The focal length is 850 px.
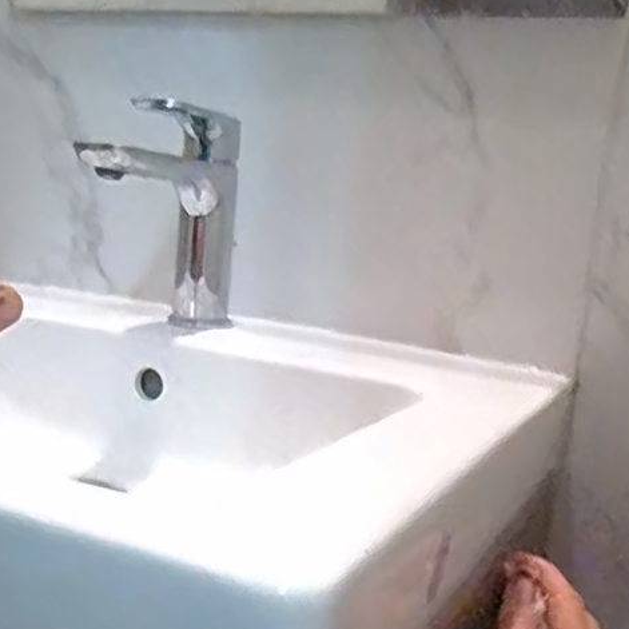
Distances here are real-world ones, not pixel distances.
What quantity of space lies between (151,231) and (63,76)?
0.484 feet

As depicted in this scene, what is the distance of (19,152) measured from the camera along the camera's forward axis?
779 mm

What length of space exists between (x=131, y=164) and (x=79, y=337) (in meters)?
0.14

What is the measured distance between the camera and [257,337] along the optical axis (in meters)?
0.64

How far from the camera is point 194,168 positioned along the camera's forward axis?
603 millimetres

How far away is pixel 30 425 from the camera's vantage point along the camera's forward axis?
1.957 ft

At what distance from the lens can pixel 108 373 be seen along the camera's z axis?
60.9 centimetres

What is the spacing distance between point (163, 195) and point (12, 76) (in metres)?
0.17

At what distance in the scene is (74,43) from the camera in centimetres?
72.1

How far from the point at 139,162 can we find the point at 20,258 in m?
0.31

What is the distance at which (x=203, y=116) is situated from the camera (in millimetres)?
598

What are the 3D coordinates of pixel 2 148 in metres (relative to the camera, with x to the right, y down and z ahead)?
(-0.276, -0.145, 0.773)

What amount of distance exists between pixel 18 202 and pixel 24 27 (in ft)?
0.51

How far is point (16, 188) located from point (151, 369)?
28.2 cm

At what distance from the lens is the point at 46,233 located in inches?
31.82

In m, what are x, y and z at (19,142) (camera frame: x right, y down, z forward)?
(-0.260, -0.151, 0.773)

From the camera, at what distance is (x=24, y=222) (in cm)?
80.0

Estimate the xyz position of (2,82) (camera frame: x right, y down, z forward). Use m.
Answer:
(-0.263, -0.194, 0.740)
